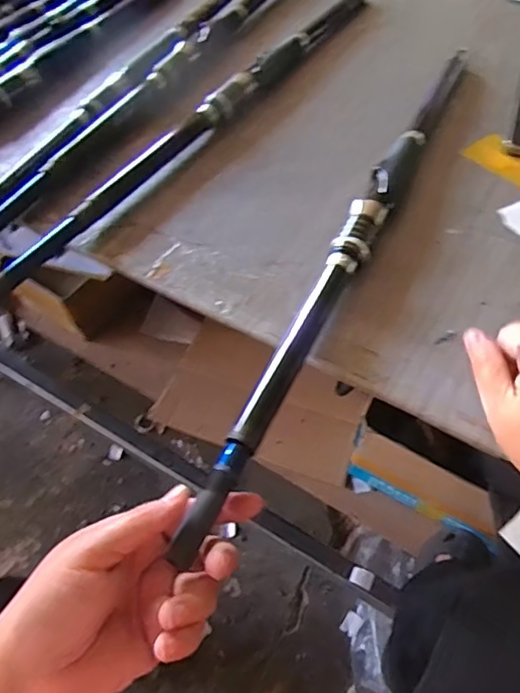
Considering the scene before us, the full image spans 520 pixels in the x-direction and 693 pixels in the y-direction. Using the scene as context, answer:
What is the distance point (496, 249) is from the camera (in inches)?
16.92

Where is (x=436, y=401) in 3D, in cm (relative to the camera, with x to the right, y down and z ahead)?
(11.4, 3.6, 35.3)

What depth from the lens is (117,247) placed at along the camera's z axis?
0.45 meters

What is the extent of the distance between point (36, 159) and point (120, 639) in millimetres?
390

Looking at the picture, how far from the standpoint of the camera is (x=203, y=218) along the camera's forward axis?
1.530 feet

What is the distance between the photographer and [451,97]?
1.827ft

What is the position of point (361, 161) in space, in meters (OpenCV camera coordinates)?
(0.095, -0.175, 0.505)

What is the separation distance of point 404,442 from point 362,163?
1.701 ft

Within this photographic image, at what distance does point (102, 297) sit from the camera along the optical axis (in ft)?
3.77

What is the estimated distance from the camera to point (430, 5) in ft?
2.27

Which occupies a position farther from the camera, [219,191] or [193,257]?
[219,191]

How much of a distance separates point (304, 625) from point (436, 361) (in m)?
0.81

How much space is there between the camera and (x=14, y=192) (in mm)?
465

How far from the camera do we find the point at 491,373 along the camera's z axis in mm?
321

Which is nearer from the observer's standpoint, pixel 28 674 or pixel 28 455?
pixel 28 674

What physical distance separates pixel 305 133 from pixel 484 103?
0.19m

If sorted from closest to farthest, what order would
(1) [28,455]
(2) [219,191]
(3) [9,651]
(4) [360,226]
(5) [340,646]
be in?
(3) [9,651]
(4) [360,226]
(2) [219,191]
(5) [340,646]
(1) [28,455]

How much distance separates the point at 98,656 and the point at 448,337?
283mm

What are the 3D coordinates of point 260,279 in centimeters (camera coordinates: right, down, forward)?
(0.0, -5.3, 42.5)

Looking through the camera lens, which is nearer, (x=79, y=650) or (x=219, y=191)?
(x=79, y=650)

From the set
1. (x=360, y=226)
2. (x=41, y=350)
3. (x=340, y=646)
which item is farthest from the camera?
(x=41, y=350)

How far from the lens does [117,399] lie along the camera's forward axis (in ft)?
4.17

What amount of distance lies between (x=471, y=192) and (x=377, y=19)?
344mm
